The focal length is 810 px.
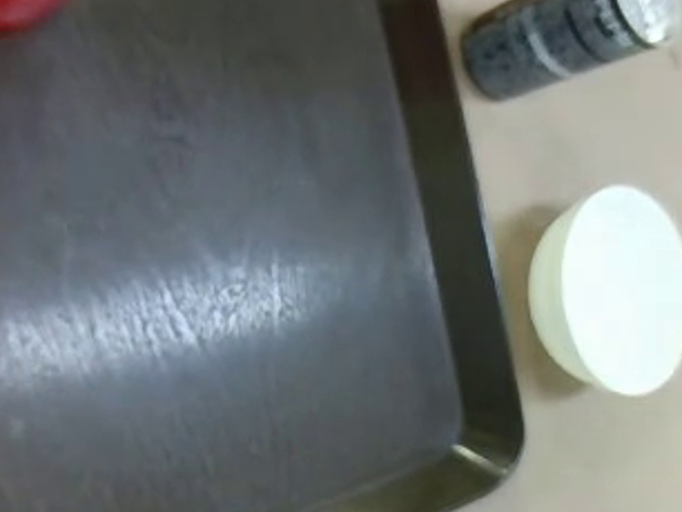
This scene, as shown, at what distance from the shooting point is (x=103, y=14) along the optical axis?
327 millimetres

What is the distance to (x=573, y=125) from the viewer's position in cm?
46.0

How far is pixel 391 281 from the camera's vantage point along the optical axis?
0.389 metres

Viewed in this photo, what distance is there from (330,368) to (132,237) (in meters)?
0.109

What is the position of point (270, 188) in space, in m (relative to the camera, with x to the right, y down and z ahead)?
(-0.032, -0.031, 0.361)

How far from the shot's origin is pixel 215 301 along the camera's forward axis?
1.121 ft

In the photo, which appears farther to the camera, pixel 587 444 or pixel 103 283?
pixel 587 444

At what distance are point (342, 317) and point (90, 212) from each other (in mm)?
125

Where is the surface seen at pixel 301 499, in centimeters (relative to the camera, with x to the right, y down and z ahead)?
(-1.8, 11.0, 35.4)

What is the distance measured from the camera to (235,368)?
0.344m

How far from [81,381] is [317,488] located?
0.120 metres

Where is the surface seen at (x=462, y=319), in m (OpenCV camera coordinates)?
(0.060, 0.031, 0.396)

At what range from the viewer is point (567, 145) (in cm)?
45.5

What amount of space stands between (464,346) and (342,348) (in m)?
0.066

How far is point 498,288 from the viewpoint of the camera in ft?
1.267

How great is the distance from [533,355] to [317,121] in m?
0.170

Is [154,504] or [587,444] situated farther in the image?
[587,444]

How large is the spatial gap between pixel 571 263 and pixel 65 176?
250mm

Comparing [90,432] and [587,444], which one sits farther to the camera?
[587,444]

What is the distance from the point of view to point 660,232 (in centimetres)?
43.7

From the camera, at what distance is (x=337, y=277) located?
0.374 m
